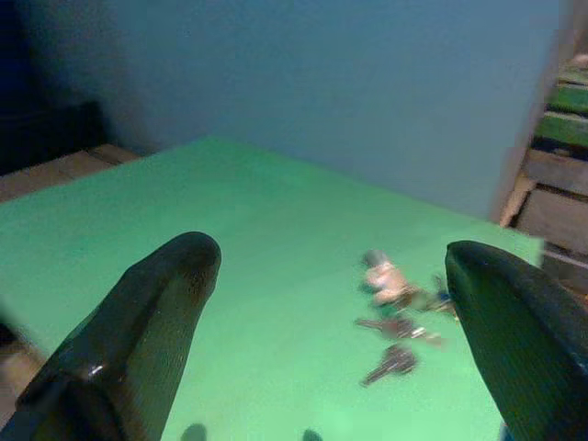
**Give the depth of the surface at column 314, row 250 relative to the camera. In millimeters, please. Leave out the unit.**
431

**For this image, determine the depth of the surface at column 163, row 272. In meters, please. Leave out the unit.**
0.076

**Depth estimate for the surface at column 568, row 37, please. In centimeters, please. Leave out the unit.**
37.6

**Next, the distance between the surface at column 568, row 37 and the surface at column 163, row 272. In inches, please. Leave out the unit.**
18.2

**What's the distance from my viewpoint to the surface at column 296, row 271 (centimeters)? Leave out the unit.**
40.0

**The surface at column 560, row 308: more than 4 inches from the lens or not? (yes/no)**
no

